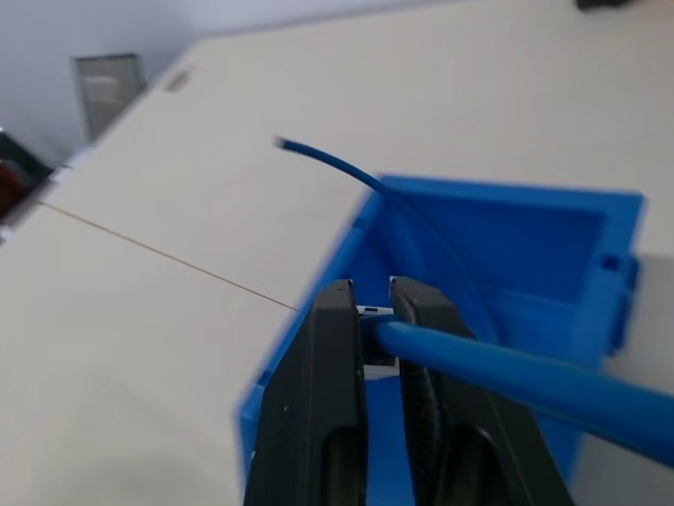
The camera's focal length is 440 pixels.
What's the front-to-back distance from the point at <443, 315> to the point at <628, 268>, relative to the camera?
Close to 8.3 centimeters.
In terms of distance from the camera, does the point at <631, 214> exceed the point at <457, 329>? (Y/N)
Y
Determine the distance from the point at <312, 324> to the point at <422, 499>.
The distance is about 3.3 centimeters.
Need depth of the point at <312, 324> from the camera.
7.3 centimeters from the camera.
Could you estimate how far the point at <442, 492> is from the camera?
It's 6.5 centimeters away.
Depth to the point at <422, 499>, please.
It's roughly 7.1 centimeters from the lens.
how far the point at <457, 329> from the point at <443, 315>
Just about 0.4 centimeters.
